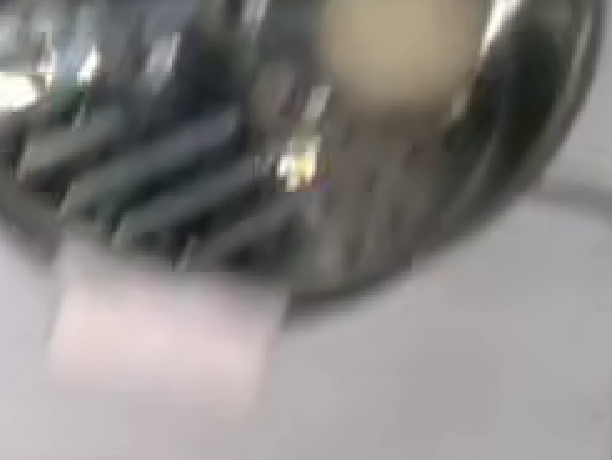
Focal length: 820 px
### i need the depth for pixel (588, 156)
(Unit: meters)
0.57 m

### What's the distance to pixel (460, 408) from the camera position, in meters?
0.50 m

### What is the true 3D distance from pixel (460, 408) to pixel (588, 156), in meters?
0.20 m

### I need to know if pixel (288, 358) is closer than 0.3 m to the camera.
No

### If I'm looking through this camera, how far away is pixel (575, 216), in meters?
0.55 m

### Estimate the true distance between pixel (288, 358) and pixel (585, 133). (Unit: meters)
0.26 m

### At what distance from the camera does pixel (598, 361) appear, in meters?
0.53 m

### Where along the depth axis is pixel (575, 183), counting from the camera, in meters?
0.56 m

